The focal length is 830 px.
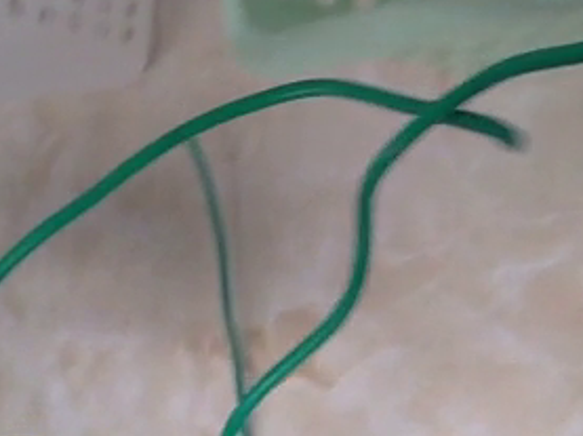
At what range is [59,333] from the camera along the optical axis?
1.340 feet

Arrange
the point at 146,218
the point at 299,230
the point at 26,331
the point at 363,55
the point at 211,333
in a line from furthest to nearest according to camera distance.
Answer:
1. the point at 26,331
2. the point at 146,218
3. the point at 211,333
4. the point at 299,230
5. the point at 363,55

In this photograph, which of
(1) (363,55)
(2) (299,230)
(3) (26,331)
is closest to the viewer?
(1) (363,55)

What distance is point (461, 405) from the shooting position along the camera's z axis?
24.5 centimetres

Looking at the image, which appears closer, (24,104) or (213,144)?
(213,144)

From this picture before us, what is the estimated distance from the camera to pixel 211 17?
13.16 inches

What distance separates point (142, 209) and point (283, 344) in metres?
0.101

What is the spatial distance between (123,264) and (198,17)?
11.3 cm

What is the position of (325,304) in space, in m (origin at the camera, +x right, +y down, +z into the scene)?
(0.012, 0.029, 0.285)

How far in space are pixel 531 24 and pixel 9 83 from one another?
0.690 feet

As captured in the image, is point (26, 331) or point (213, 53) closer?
point (213, 53)

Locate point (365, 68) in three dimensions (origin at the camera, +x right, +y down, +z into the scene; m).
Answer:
(0.025, -0.050, 0.275)

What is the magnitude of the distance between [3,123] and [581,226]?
0.339 metres

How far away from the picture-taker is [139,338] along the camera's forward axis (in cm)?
36.2

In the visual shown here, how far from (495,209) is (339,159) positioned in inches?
2.52

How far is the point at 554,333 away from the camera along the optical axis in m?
0.224

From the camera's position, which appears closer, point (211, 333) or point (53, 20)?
point (53, 20)

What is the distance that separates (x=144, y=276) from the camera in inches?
14.21

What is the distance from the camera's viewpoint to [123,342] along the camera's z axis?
371 millimetres

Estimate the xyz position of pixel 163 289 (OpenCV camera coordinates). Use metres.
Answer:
(-0.053, 0.029, 0.351)

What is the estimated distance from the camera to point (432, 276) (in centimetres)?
25.4

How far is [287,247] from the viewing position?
0.982 feet

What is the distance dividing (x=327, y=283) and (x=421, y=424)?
5.7 centimetres
